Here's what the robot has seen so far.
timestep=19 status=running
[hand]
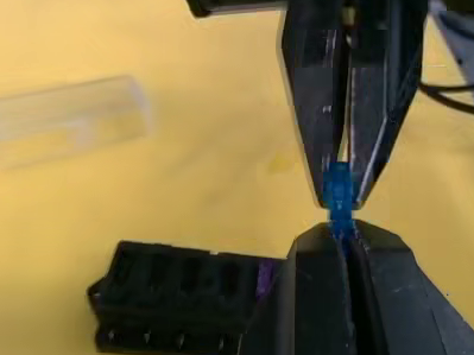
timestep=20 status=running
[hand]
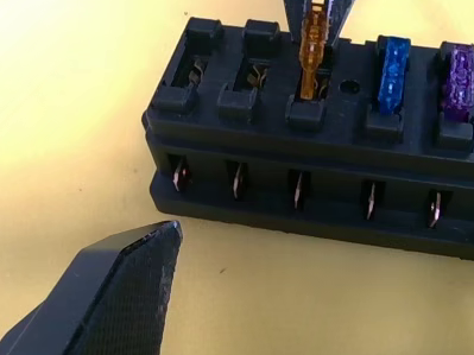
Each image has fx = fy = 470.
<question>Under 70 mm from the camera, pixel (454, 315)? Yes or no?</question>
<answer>no</answer>
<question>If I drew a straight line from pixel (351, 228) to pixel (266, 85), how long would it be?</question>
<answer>40 mm</answer>
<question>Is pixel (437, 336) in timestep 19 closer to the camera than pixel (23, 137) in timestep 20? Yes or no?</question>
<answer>yes</answer>
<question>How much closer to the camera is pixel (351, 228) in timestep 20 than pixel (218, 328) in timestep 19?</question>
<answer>93 mm</answer>
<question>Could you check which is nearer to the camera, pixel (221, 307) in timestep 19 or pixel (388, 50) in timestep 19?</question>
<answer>pixel (388, 50) in timestep 19</answer>
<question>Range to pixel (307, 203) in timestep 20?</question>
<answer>119 mm</answer>
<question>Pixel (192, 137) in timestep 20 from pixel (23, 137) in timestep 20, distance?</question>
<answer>67 mm</answer>
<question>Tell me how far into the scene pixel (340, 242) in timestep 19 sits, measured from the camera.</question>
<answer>82 mm</answer>
